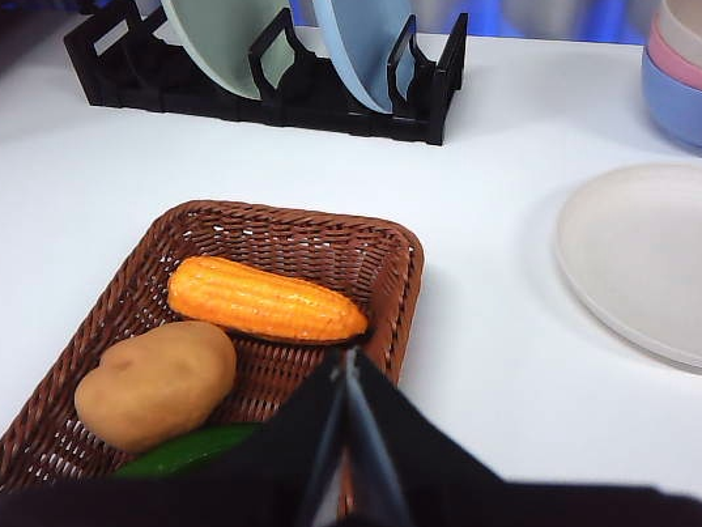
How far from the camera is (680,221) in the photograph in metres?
0.471

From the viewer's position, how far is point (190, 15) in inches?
21.68

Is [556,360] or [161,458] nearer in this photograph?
[161,458]

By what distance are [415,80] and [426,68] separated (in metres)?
0.022

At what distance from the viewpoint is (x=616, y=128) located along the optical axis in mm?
574

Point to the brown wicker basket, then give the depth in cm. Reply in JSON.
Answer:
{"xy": [297, 236], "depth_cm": 41.9}

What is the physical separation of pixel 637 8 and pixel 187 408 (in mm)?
667

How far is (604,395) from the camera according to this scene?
37.7 cm

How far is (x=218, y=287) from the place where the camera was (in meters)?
0.379

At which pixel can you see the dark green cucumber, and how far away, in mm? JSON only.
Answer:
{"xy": [186, 451], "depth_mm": 320}

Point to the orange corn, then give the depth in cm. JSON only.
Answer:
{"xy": [263, 302], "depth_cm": 37.3}

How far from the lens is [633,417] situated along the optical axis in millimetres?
365

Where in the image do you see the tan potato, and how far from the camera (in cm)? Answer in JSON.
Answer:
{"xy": [154, 382], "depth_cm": 31.5}

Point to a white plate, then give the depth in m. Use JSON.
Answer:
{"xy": [669, 260], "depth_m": 0.446}

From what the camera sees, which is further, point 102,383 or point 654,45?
point 654,45

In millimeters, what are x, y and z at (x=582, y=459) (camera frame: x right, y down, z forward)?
(135, 114, 349)

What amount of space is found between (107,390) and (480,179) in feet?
1.185

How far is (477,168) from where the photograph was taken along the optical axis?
1.797ft

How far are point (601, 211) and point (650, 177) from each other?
0.179 feet

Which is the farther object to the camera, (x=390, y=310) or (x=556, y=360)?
(x=556, y=360)

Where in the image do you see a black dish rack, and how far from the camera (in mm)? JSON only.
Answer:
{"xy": [297, 86], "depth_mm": 629}

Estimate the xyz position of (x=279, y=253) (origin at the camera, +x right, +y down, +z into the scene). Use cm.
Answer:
(-5.2, -0.8, 42.9)

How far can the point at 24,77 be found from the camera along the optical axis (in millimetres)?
720
